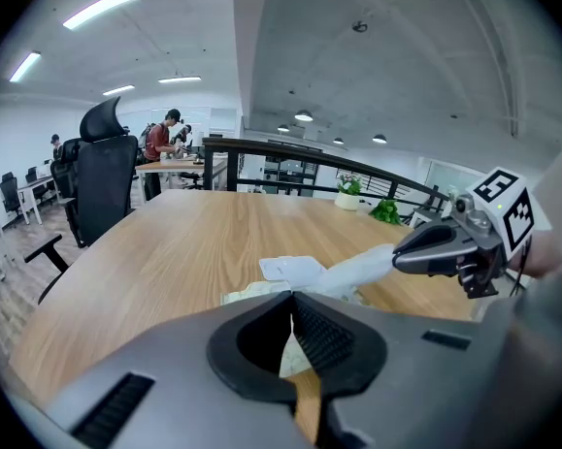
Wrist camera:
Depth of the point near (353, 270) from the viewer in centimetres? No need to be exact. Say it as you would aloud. Seventeen centimetres.
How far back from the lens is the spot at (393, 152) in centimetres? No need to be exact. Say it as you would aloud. Four hundred sixty-six centimetres.
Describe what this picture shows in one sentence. A fisheye view from a gripper shows a table with a white item on it, another gripper bearing black-and-white markers on the right, and an office with chairs and people in the background.
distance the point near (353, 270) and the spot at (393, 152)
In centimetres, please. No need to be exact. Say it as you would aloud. Seven hundred two centimetres.
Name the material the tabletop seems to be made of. Wood or wood-look laminate
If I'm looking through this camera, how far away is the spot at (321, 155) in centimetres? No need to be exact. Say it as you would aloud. Eighty-six centimetres.
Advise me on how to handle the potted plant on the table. Hold it by its pot and keep it upright so the leaves aren't crushed.
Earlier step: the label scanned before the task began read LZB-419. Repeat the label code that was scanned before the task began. The label scanned before the task began read LZB-419.
